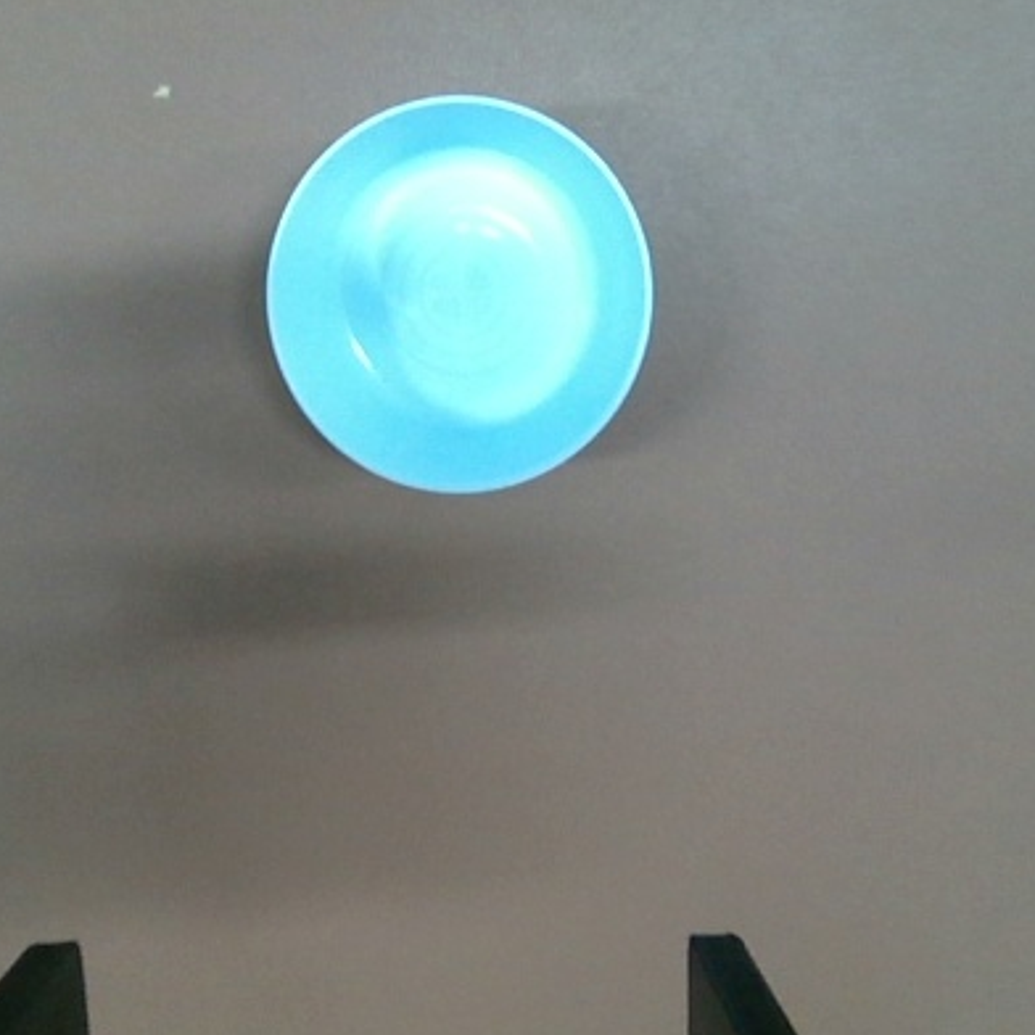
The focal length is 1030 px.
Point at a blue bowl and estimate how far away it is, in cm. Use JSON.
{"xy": [460, 294], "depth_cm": 35.9}
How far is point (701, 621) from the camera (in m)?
0.397
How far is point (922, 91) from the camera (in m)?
0.330
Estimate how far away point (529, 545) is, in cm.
39.0
